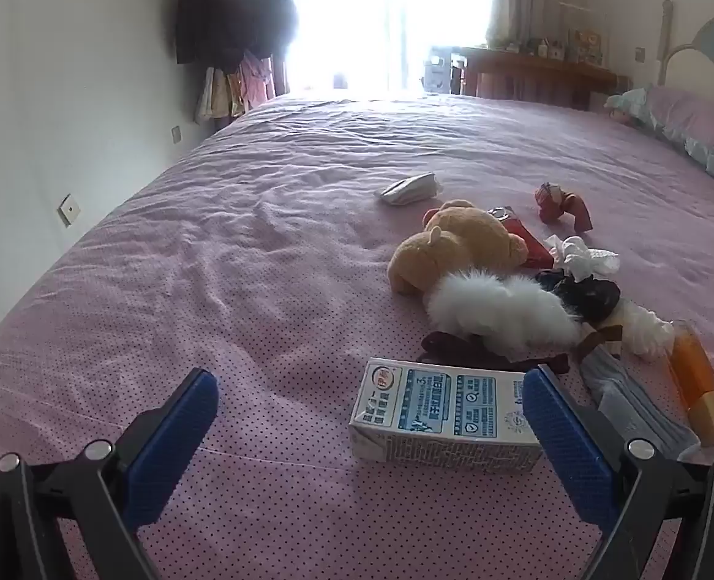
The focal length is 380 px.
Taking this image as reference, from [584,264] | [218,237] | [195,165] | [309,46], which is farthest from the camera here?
[309,46]

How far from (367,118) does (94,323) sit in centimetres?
83.4

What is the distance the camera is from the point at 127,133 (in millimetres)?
1399

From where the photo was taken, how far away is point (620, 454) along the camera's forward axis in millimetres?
64

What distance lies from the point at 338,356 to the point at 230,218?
258mm

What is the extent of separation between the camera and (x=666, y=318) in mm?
282

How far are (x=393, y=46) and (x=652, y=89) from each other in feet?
5.754

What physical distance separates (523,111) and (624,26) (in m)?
1.392

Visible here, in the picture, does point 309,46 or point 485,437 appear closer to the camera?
point 485,437

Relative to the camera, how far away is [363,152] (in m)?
0.661

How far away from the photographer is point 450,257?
283 mm

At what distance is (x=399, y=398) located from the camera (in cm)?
19.9

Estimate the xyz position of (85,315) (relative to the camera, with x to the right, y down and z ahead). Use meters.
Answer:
(-0.255, 0.028, 0.286)

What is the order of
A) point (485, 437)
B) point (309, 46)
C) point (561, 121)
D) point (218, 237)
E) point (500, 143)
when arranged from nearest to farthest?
point (485, 437)
point (218, 237)
point (500, 143)
point (561, 121)
point (309, 46)

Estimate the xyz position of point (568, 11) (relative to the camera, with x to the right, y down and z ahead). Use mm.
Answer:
(1420, -1855, 1708)

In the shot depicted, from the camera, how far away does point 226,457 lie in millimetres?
200

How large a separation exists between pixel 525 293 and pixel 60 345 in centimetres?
38.7

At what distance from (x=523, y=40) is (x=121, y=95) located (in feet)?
7.791

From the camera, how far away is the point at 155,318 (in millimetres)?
292

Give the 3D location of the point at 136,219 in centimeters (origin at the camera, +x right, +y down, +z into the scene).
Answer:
(-30.3, -9.1, 44.6)

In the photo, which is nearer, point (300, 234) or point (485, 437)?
point (485, 437)

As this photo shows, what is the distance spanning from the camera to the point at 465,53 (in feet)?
5.489

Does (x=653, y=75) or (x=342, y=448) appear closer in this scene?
(x=342, y=448)
